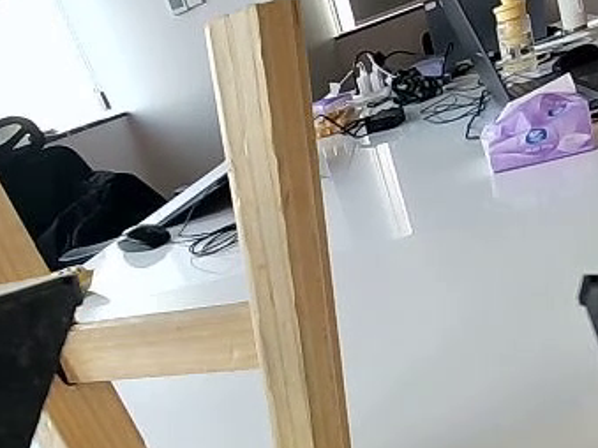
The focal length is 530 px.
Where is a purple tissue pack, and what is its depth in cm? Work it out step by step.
Location: (538, 127)
Endpoints: (526, 95), (547, 160)
Apparent size = sqrt((547 - 526)**2 + (160 - 95)**2) = 68 px
Physical size ~ 8.4 cm
Depth = focal length * physical size / apparent size = 530 * 8.4 / 68 = 65.5 cm
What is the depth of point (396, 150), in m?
0.98
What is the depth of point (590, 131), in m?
0.63
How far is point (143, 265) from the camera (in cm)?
80.3
